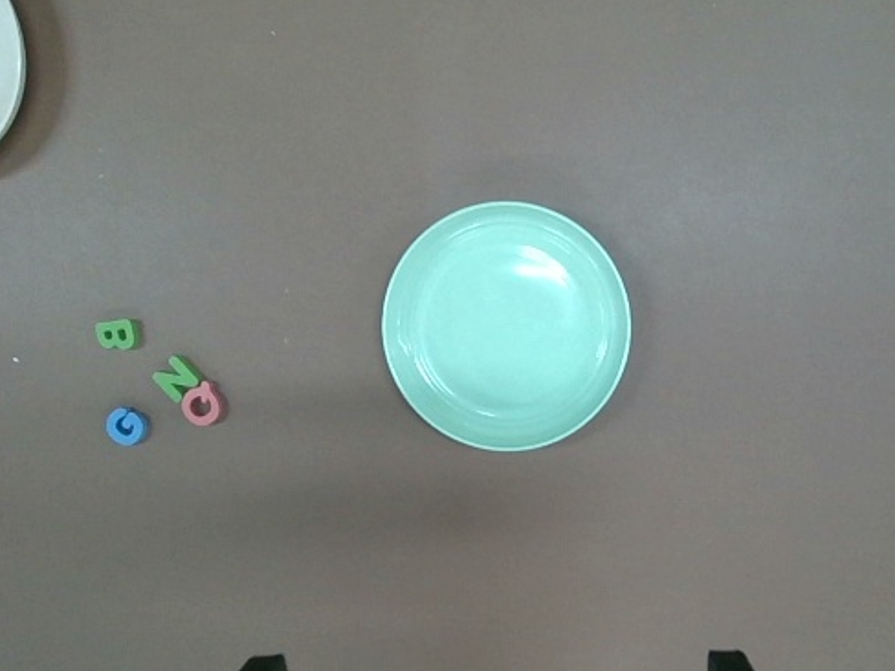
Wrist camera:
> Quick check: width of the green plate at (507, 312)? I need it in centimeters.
19.6 centimeters
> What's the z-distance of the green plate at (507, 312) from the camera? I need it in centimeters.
58.1 centimeters
